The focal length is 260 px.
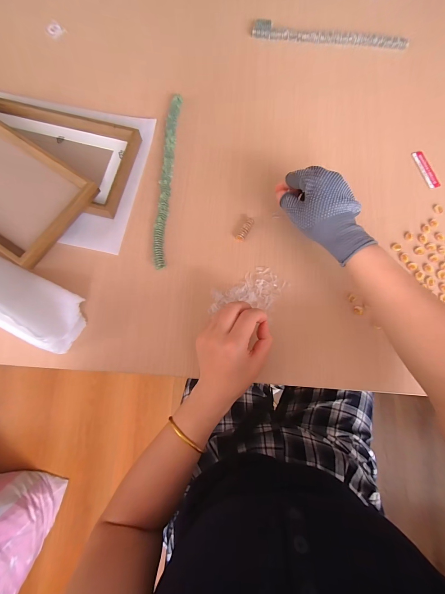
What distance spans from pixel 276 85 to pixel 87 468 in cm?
126.0

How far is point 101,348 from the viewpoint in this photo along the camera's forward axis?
1.179ft

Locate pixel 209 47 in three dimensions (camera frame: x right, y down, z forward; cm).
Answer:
(-2.5, -47.1, 49.4)

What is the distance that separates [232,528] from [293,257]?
1.086 feet

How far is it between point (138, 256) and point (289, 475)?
372mm

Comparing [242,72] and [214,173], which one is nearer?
[214,173]

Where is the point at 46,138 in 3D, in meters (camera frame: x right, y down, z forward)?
(-0.271, -0.244, 0.402)

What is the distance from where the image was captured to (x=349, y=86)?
0.472m

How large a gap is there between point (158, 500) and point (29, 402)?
949 millimetres

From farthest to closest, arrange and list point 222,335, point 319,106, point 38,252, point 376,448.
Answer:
point 376,448 → point 319,106 → point 38,252 → point 222,335

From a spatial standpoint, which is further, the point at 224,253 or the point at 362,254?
the point at 224,253

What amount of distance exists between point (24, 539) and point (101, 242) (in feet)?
3.396

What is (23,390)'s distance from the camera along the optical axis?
99.9 cm

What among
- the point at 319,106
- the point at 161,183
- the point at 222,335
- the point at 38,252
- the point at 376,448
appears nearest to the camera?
the point at 222,335

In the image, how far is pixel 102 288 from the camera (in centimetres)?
37.5

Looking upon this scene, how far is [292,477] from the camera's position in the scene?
13.50 inches

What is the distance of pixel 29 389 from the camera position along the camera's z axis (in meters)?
1.002

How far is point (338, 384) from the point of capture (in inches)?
13.93

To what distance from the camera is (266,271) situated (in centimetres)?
38.9

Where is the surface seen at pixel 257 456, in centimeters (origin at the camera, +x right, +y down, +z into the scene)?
(5.6, 25.1, 41.1)

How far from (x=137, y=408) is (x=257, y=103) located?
3.252 feet

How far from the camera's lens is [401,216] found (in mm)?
418
